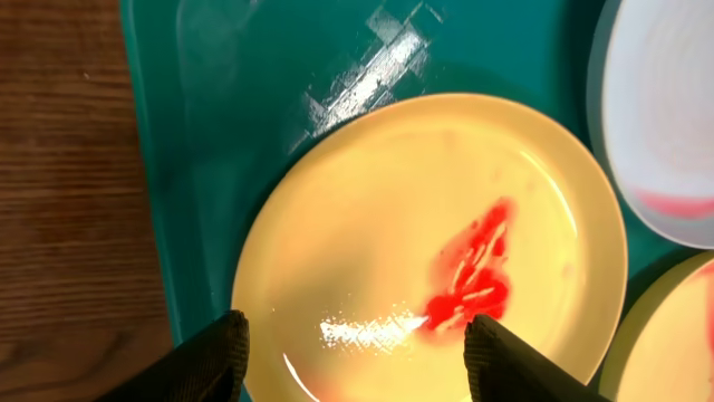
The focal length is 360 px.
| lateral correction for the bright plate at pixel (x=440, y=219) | right: 3.9 centimetres |
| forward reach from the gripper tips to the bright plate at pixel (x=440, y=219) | 8.0 centimetres |
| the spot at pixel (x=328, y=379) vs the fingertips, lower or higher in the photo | lower |
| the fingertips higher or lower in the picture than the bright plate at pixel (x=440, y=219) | lower |
